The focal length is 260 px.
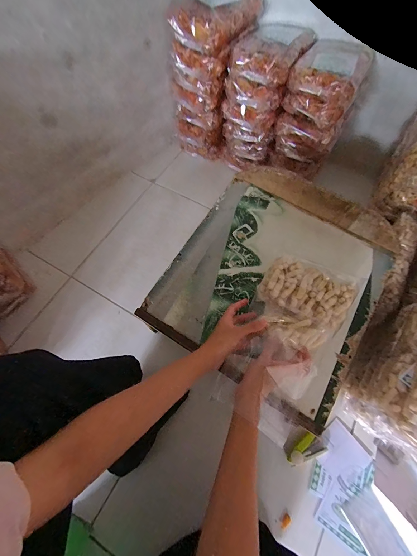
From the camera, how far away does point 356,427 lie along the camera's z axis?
1.944 feet

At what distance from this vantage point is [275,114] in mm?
714

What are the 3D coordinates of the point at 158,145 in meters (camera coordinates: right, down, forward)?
(-0.176, -0.462, 0.916)

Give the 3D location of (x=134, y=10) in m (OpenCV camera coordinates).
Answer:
(-0.173, -0.627, 0.613)

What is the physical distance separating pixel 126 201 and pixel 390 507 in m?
1.05

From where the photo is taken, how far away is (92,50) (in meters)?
0.60

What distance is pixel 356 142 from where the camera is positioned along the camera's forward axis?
845mm

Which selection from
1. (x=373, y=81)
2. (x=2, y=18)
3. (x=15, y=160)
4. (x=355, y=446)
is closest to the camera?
(x=2, y=18)

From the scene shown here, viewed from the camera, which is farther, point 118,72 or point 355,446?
point 118,72

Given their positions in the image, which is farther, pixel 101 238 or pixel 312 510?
pixel 101 238

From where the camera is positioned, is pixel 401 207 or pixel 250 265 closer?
pixel 250 265

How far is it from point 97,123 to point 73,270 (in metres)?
0.41

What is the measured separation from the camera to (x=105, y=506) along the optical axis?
0.53 metres

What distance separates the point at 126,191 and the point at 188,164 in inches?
9.22

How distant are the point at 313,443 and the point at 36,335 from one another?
2.281 feet

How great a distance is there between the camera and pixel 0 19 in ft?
1.52

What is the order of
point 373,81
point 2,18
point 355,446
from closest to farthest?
1. point 2,18
2. point 355,446
3. point 373,81

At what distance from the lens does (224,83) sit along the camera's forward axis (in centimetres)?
72.2

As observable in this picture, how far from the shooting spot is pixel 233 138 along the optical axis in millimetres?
819

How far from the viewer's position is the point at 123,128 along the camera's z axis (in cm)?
78.2

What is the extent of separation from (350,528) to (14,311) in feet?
2.94

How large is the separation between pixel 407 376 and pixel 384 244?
26.1 centimetres

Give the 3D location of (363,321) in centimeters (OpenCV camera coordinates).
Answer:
(30.0, 8.5, 50.8)
